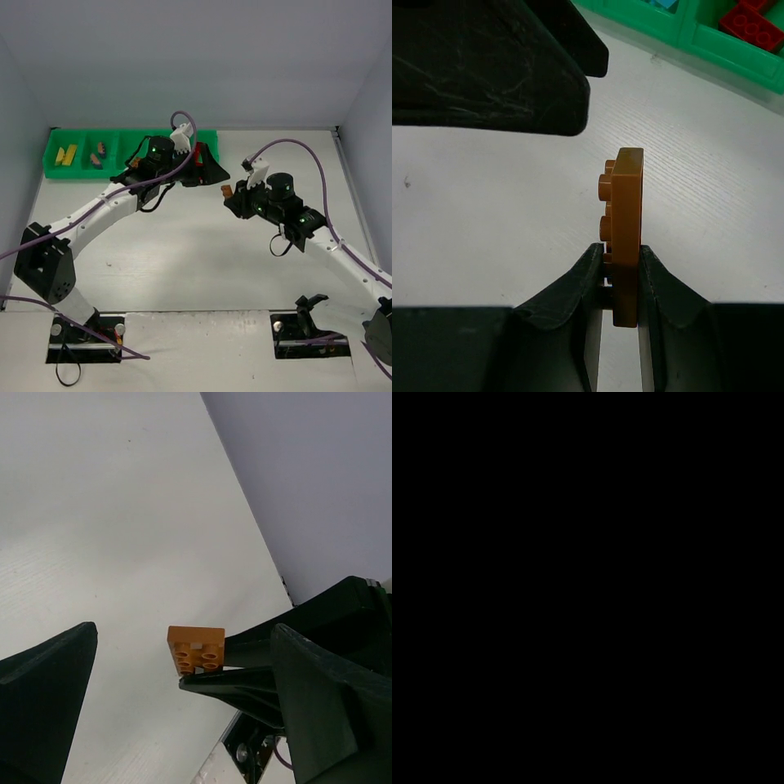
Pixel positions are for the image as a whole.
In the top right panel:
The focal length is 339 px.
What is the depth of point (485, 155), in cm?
41.7
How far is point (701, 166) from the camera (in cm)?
33.9
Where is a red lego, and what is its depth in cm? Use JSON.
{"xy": [751, 25], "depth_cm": 33.6}
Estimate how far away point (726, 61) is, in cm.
32.7
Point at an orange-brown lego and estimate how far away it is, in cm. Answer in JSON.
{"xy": [627, 224], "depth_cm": 11.2}
